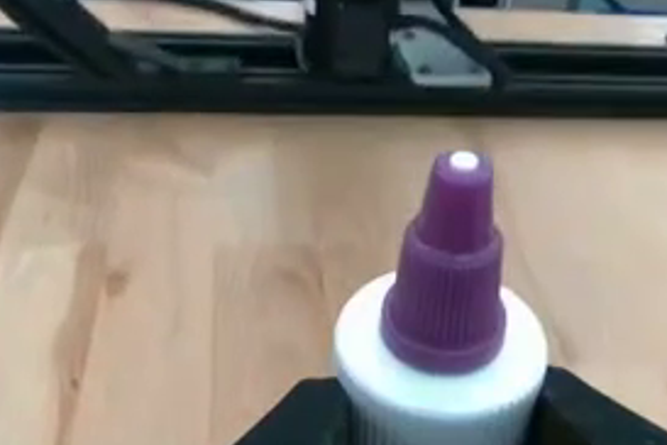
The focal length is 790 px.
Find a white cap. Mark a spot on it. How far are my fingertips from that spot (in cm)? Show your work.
Where the fingertips would meet: at (437, 398), depth ≈ 10.9 cm
White cap: at (441, 426), depth ≈ 9.0 cm
Forward = object depth − fingertip depth = 9.0 − 10.9 = -1.9 cm
Right of the fingertips ≈ -0.1 cm
Down from the fingertips ≈ 0.0 cm
Straight-line distance = √(forward² + right² + down²) = √((-1.9)² + (-0.1)² + 0.0²) = 1.9 cm
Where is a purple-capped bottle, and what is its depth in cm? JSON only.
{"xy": [441, 341], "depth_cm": 9.1}
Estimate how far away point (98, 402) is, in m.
0.28
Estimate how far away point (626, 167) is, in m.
0.45
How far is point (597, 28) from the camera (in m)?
0.60
